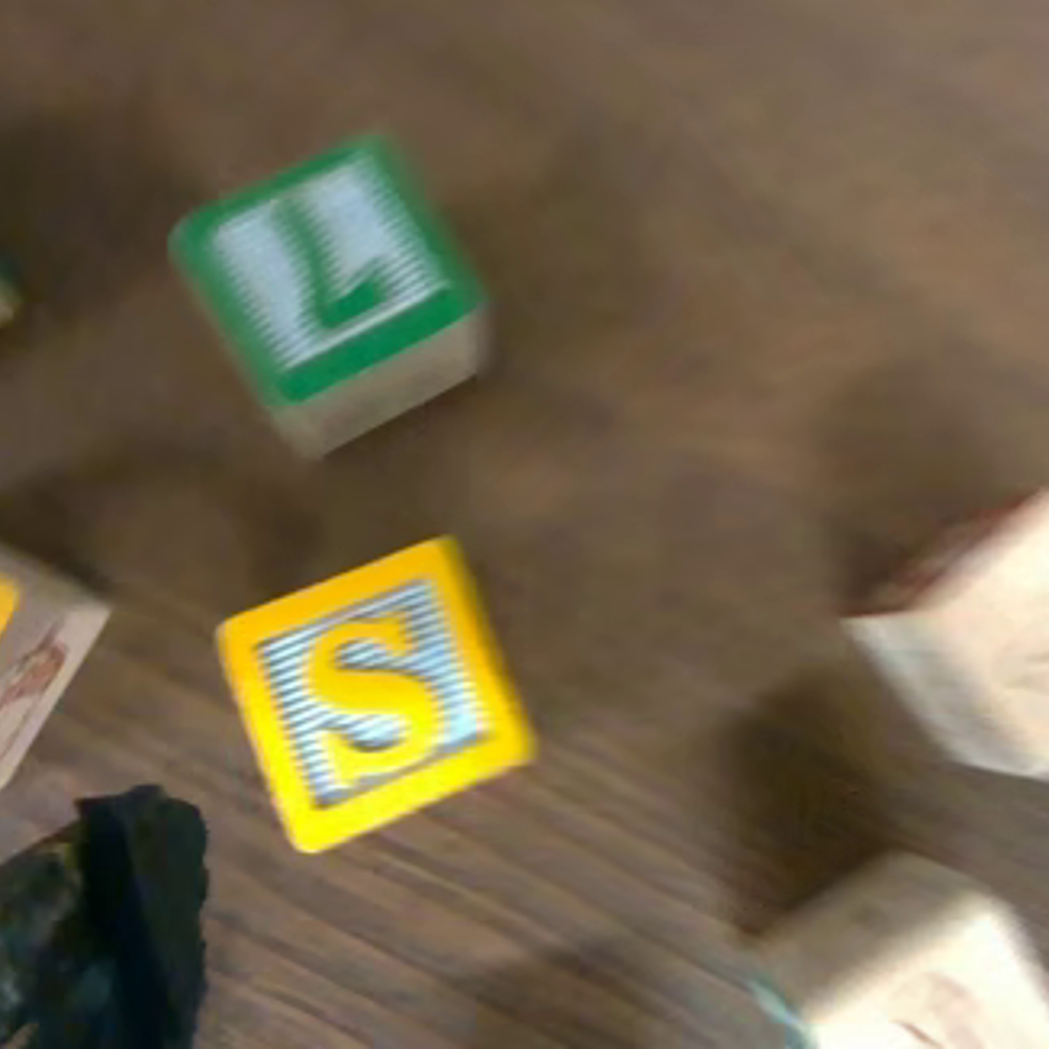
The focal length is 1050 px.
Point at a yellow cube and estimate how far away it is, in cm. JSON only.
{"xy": [365, 667], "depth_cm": 13.2}
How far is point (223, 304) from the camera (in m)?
0.140
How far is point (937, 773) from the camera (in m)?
0.174
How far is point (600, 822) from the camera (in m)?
0.164
